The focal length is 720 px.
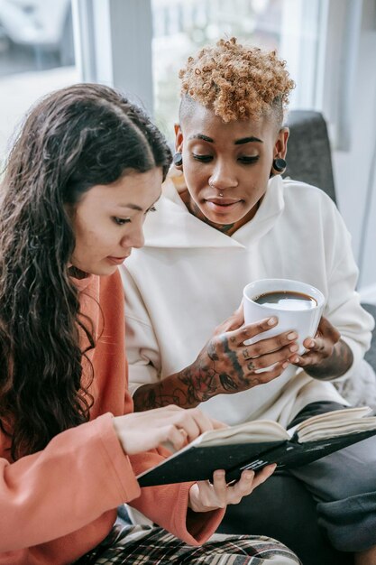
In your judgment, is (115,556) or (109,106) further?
(115,556)

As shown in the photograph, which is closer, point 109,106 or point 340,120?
point 109,106

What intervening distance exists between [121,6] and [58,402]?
1.13 m

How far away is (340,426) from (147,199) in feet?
1.44

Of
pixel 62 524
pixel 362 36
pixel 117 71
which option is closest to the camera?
pixel 62 524

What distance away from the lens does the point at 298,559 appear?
1189 millimetres

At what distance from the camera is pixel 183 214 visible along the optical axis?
141 centimetres

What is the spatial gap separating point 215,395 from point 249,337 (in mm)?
322

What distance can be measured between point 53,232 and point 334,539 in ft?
2.52

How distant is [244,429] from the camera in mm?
912

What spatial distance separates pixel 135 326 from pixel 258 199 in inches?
13.4

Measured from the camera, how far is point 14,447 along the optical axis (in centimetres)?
107

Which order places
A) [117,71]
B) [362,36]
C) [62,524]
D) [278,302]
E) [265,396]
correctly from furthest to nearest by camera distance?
[362,36] > [117,71] > [265,396] > [278,302] > [62,524]

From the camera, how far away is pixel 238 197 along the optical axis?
129cm

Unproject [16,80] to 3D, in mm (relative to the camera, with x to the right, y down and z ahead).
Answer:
(-432, -508, 1812)

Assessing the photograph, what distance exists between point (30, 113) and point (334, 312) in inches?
32.7

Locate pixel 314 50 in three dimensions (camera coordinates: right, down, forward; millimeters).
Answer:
(445, -818, 2533)

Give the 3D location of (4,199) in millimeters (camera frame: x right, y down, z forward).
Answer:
(-263, -118, 1031)

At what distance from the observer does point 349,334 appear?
5.12 feet

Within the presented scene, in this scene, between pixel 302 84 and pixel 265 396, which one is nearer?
pixel 265 396

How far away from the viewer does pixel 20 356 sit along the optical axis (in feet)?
3.43

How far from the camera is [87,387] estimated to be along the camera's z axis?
1.16m

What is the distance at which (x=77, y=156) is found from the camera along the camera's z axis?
0.94 m
